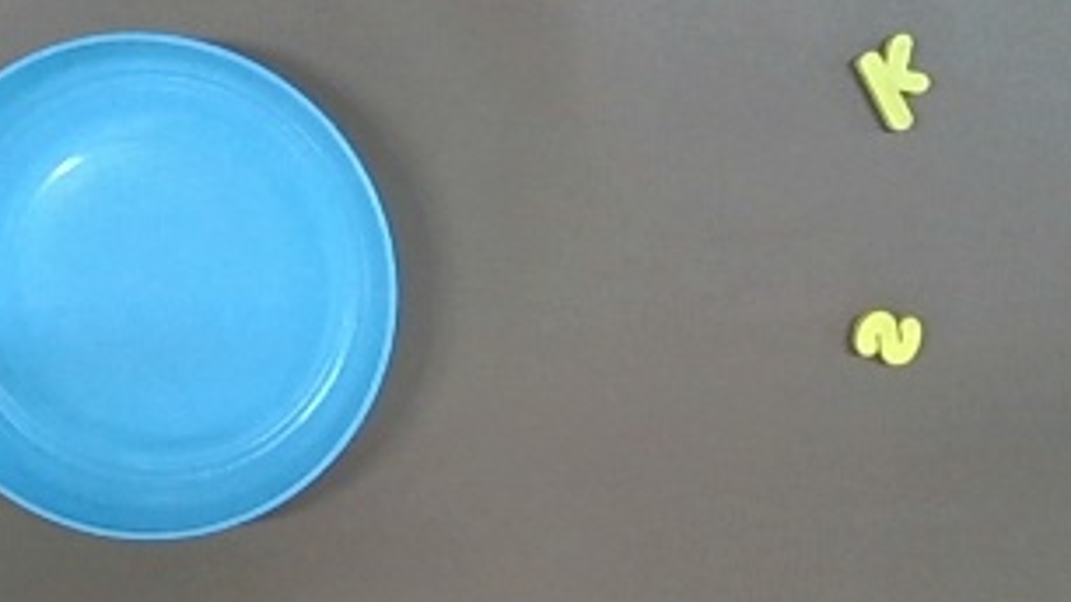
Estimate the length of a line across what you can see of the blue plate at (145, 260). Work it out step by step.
Physical size ≈ 19.6 cm
Edges: (141, 36), (141, 537)
Apparent size = 537 − 36 = 501 px
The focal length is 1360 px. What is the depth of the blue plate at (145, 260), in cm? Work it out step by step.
Distance from the camera = focal length × physical size ÷ apparent size = 1360 × 19.6 ÷ 501 = 53.2 cm
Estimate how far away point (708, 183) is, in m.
0.535
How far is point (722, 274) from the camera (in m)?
0.540
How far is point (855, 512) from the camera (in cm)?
55.1
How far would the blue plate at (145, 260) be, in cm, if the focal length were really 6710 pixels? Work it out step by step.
Distance from the camera = focal length × physical size ÷ apparent size = 6710 × 19.6 ÷ 501 = 262.5 cm
